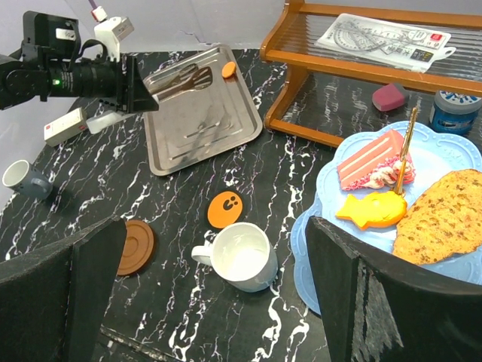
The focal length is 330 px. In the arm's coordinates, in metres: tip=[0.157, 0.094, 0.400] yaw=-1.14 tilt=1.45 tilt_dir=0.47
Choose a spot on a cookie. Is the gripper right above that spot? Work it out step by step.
Cookie: pixel (454, 215)
Going straight down, the gripper lands at: (312, 335)
Gap right in the picture ~ 0.153 m
Gap up in the picture ~ 0.056 m
Picture right, in the arm's axes = (cos(yaw), sin(yaw)) = (cos(-1.14), sin(-1.14)) = (0.418, -0.909)
Picture up, in the arm's axes = (-sin(yaw), cos(yaw)) = (0.909, 0.418)
Move = gap right * picture right + gap up * picture up = 0.153 * (0.418, -0.909) + 0.056 * (0.909, 0.418) = (0.115, -0.116) m
Target = tip + move = (0.157, 0.094) + (0.115, -0.116) = (0.272, -0.022) m
Distance to move = sqrt(0.115**2 + (-0.116)**2) = 0.163 m
Lined up (within 0.02 m)? 0.163 >= 0.02, so no
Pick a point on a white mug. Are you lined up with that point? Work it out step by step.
White mug: pixel (242, 256)
Going straight down, the gripper lands at: (312, 335)
Gap right in the picture ~ -0.086 m
Gap up in the picture ~ 0.114 m
Picture right, in the arm's axes = (cos(yaw), sin(yaw)) = (cos(-1.14), sin(-1.14)) = (0.418, -0.909)
Picture up, in the arm's axes = (-sin(yaw), cos(yaw)) = (0.909, 0.418)
Move = gap right * picture right + gap up * picture up = -0.086 * (0.418, -0.909) + 0.114 * (0.909, 0.418) = (0.068, 0.126) m
Target = tip + move = (0.157, 0.094) + (0.068, 0.126) = (0.225, 0.220) m
Distance to move = sqrt(0.068**2 + 0.126**2) = 0.143 m
Lined up (within 0.02 m)? 0.143 >= 0.02, so no
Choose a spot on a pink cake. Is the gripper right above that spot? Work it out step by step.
Pink cake: pixel (371, 160)
Going straight down, the gripper lands at: (312, 335)
Gap right in the picture ~ 0.102 m
Gap up in the picture ~ 0.125 m
Picture right, in the arm's axes = (cos(yaw), sin(yaw)) = (cos(-1.14), sin(-1.14)) = (0.418, -0.909)
Picture up, in the arm's axes = (-sin(yaw), cos(yaw)) = (0.909, 0.418)
Move = gap right * picture right + gap up * picture up = 0.102 * (0.418, -0.909) + 0.125 * (0.909, 0.418) = (0.156, -0.040) m
Target = tip + move = (0.157, 0.094) + (0.156, -0.040) = (0.313, 0.054) m
Distance to move = sqrt(0.156**2 + (-0.040)**2) = 0.161 m
Lined up (within 0.02 m)? 0.161 >= 0.02, so no
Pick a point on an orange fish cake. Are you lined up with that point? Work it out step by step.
Orange fish cake: pixel (371, 210)
Going straight down, the gripper lands at: (312, 335)
Gap right in the picture ~ 0.092 m
Gap up in the picture ~ 0.079 m
Picture right, in the arm's axes = (cos(yaw), sin(yaw)) = (cos(-1.14), sin(-1.14)) = (0.418, -0.909)
Picture up, in the arm's axes = (-sin(yaw), cos(yaw)) = (0.909, 0.418)
Move = gap right * picture right + gap up * picture up = 0.092 * (0.418, -0.909) + 0.079 * (0.909, 0.418) = (0.110, -0.051) m
Target = tip + move = (0.157, 0.094) + (0.110, -0.051) = (0.267, 0.043) m
Distance to move = sqrt(0.110**2 + (-0.051)**2) = 0.121 m
Lined up (within 0.02 m)? 0.121 >= 0.02, so no
